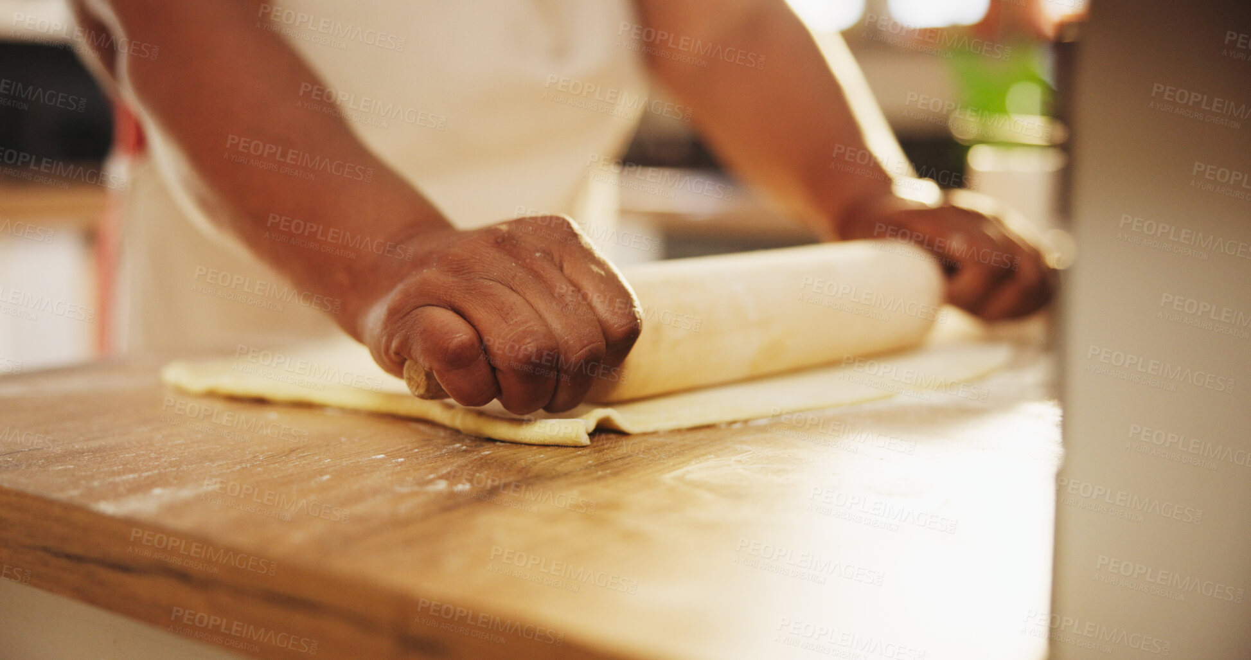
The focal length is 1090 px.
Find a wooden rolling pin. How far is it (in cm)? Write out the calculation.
Location: (764, 316)
Edge pixels: (412, 387), (941, 278)
Size in the image = √((941 − 412)² + (387 − 278)²) = 540 px
True size ≈ 24.8 cm
Depth = focal length × true size ÷ size in the image = 1090 × 24.8 ÷ 540 = 50.1 cm
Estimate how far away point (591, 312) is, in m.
0.363
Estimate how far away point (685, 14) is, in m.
0.723
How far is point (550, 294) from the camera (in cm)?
36.1
